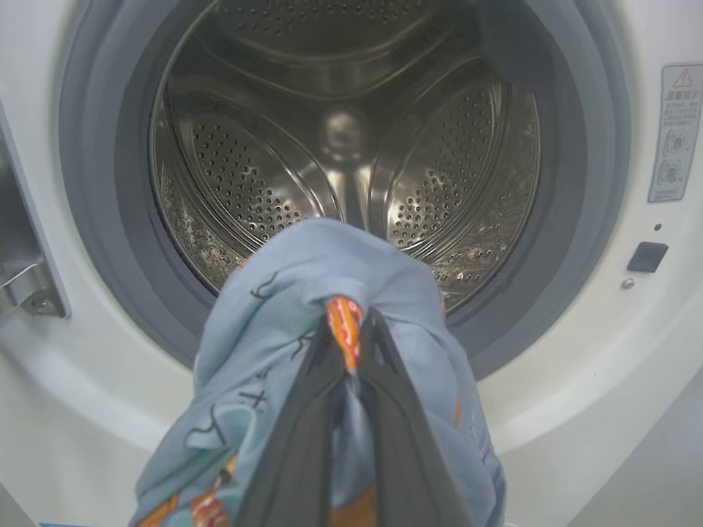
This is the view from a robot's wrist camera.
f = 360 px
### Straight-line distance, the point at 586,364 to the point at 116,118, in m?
About 0.37 m.

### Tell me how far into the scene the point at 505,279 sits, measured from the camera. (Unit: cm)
About 30 cm.

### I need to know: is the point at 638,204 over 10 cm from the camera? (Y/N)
Y.

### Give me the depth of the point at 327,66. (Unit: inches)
About 18 in.

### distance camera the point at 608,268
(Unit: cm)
About 25 cm.

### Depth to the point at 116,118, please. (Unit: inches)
About 7 in.

